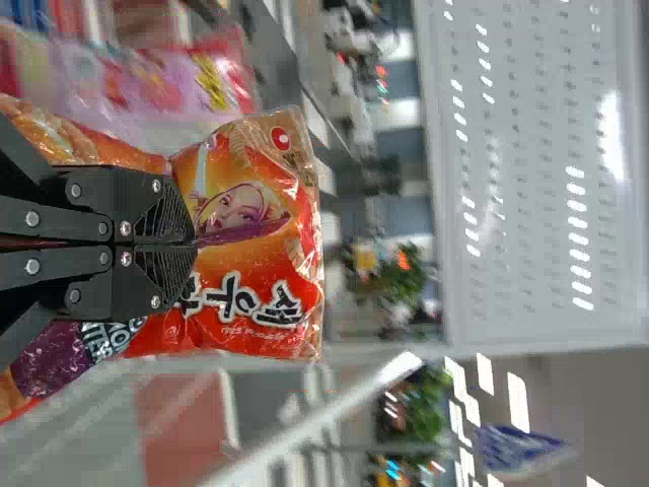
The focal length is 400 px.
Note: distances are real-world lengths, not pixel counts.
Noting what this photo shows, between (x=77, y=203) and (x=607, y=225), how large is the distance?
1.355 feet

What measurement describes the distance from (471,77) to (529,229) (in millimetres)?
153

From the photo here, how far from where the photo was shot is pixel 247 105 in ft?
1.286

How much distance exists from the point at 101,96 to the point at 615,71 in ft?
1.432

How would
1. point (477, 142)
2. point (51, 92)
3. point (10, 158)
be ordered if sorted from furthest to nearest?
1. point (477, 142)
2. point (51, 92)
3. point (10, 158)

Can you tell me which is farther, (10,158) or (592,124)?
(592,124)

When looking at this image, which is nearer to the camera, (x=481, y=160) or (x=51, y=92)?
(x=51, y=92)

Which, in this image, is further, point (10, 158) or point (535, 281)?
point (535, 281)

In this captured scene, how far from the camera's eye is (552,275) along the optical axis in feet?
1.224

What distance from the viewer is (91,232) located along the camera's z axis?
112 mm

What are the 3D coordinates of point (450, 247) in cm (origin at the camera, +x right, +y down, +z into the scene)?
(11.6, 0.6, 38.0)

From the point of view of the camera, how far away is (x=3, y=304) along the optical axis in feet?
0.323

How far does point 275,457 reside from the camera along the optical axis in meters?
0.273

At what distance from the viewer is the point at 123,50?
13.93 inches

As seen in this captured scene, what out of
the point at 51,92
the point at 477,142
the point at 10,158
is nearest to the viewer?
the point at 10,158

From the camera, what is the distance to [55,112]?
30.1 centimetres

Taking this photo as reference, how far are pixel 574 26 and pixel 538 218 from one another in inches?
6.85

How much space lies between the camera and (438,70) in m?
0.374

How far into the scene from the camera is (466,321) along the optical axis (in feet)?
1.264

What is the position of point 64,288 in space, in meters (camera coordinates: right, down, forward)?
(-0.071, 0.013, 0.106)

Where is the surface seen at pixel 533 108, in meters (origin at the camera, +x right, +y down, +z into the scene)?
(0.188, -0.123, 0.365)

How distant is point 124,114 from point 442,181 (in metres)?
0.282

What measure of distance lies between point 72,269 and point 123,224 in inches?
0.94
